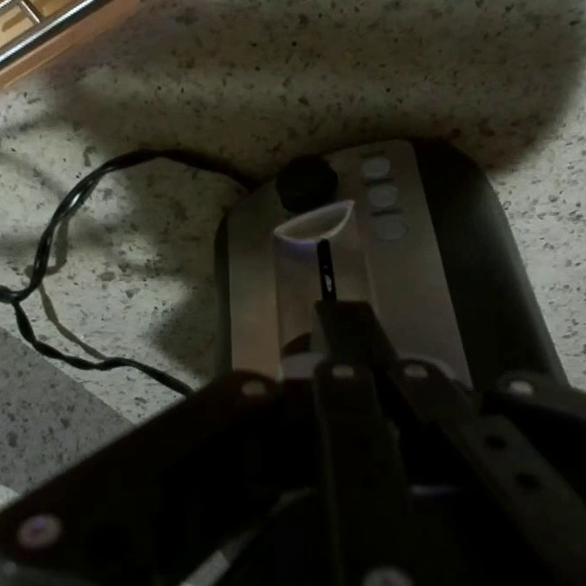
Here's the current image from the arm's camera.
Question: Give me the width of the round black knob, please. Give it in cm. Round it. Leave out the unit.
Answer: 3

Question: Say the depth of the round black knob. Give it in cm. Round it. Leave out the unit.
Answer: 30

